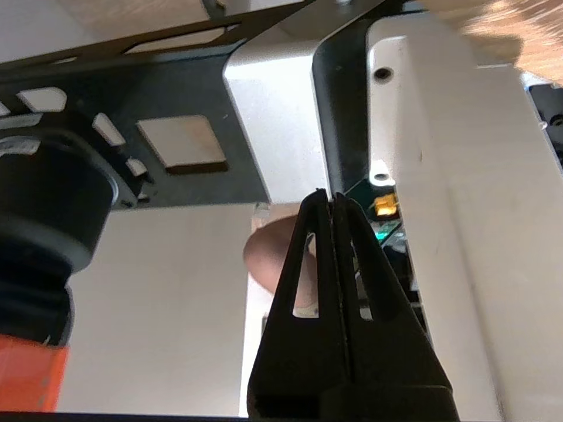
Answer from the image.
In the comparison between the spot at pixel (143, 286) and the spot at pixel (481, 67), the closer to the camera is the spot at pixel (481, 67).
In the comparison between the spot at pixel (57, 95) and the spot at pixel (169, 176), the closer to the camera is the spot at pixel (57, 95).
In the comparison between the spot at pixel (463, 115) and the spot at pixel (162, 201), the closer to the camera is the spot at pixel (463, 115).
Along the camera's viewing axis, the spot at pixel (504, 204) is thirteen centimetres out.
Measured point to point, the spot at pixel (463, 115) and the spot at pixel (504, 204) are four centimetres apart.
